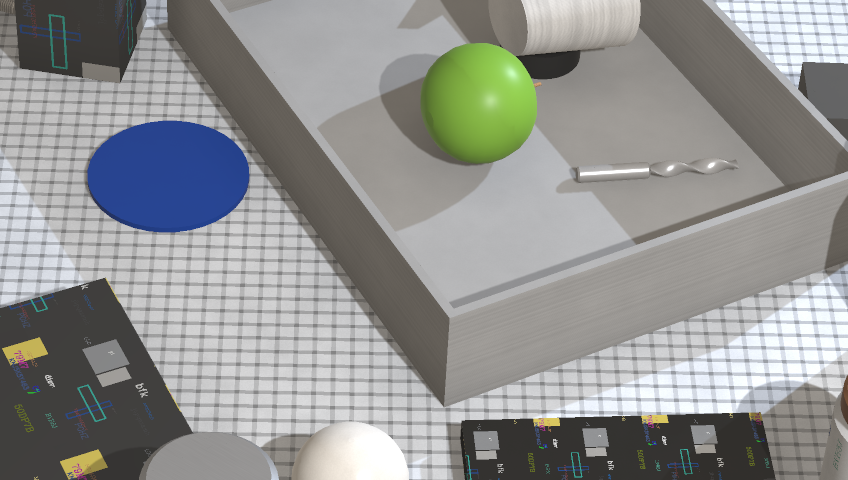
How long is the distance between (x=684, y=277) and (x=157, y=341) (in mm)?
324

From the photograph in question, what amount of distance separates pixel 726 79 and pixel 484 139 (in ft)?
0.59

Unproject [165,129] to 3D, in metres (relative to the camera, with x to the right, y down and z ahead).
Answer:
(-0.170, -0.073, 1.817)

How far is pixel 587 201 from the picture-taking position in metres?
1.78

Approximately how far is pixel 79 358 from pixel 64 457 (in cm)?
7.8

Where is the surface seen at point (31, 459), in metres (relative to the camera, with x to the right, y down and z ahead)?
(-0.220, 0.123, 1.544)

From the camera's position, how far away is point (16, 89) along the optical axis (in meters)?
1.85

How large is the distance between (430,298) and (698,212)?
0.24m

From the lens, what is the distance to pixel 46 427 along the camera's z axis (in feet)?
5.12

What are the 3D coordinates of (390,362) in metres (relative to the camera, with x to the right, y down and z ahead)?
(-0.020, 0.074, 1.674)

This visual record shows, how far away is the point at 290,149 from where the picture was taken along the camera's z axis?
1.75 metres

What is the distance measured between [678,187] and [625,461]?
26.0 cm

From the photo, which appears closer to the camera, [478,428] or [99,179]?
[478,428]

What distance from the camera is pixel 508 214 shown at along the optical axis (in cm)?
177.1

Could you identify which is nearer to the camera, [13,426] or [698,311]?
[13,426]

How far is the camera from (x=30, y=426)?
1562 millimetres

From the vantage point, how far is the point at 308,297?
1.71m

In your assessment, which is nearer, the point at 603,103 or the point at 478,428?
the point at 478,428

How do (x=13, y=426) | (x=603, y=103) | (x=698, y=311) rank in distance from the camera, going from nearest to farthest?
1. (x=13, y=426)
2. (x=698, y=311)
3. (x=603, y=103)

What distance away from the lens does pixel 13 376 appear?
1.59m

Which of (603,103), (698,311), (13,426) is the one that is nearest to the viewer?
(13,426)

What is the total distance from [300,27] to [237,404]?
14.08 inches

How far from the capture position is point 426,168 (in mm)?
1800
